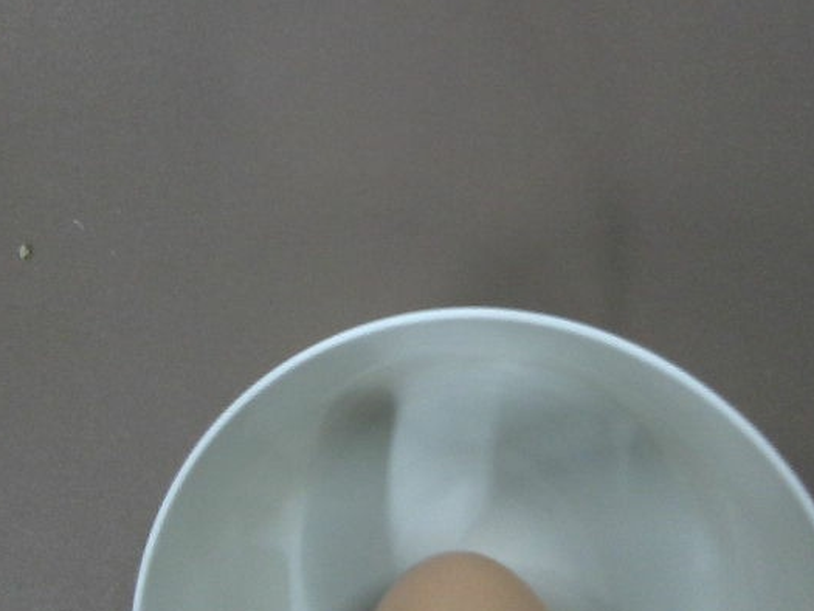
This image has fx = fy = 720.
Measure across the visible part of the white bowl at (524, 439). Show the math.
Physical size ≈ 12.1 cm
Edges: (174, 483), (799, 483)
Apparent size = 799 - 174 = 625 px
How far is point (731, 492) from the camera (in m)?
0.14
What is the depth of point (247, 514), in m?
0.15
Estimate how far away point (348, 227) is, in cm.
17.0
